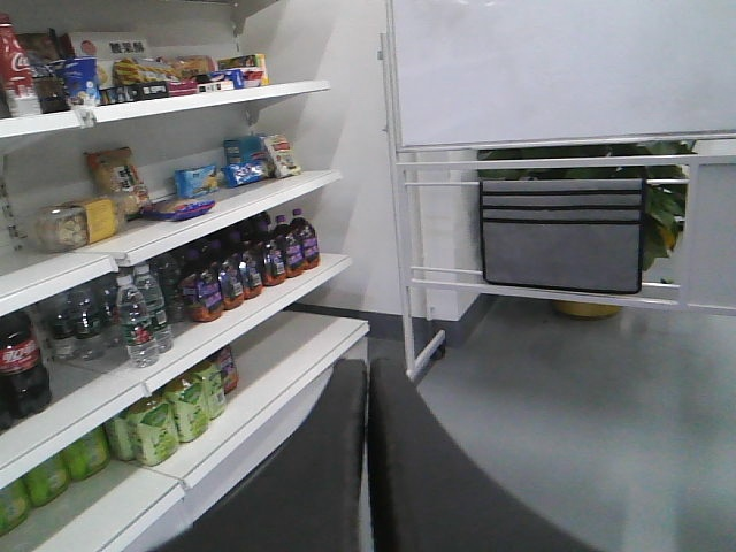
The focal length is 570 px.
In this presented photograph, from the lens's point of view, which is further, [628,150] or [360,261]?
[360,261]

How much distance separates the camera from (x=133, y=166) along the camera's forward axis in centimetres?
154.6

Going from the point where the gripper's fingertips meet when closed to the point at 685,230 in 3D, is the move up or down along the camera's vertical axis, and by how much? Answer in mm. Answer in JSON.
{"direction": "up", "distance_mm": 96}

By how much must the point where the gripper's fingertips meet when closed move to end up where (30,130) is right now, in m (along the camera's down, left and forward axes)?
(-0.264, 0.598, 0.909)

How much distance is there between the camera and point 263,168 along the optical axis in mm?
1887

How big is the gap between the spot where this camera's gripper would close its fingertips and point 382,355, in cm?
204.7

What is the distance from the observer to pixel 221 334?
1469 mm

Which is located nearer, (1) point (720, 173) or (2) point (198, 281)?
(1) point (720, 173)

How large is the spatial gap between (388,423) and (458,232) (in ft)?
6.379

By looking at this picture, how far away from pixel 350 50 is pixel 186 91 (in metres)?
0.706

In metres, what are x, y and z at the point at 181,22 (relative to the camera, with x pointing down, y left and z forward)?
(-0.716, 0.549, 1.718)

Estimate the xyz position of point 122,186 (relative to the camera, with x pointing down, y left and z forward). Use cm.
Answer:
(-19.3, 63.3, 149.8)

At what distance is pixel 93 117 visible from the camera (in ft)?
3.651

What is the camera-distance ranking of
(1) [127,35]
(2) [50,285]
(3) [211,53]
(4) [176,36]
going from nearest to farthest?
(2) [50,285], (1) [127,35], (4) [176,36], (3) [211,53]

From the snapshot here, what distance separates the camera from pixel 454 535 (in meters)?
0.060

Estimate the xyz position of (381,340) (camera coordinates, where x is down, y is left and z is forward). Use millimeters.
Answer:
(321, -67, 2246)

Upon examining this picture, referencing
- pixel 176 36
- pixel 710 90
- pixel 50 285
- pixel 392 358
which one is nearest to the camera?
pixel 50 285

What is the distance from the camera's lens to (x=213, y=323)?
5.032ft

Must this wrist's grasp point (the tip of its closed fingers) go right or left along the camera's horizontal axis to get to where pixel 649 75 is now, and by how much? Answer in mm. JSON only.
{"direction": "right", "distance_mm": 626}

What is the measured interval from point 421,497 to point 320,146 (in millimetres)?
2089

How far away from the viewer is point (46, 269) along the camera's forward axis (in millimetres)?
1135

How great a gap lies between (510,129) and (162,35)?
3.381 feet

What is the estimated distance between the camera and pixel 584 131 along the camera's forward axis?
1.351 meters

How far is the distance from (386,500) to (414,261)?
1.965 metres

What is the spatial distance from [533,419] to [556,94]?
3.027ft

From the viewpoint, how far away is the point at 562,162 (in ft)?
4.551
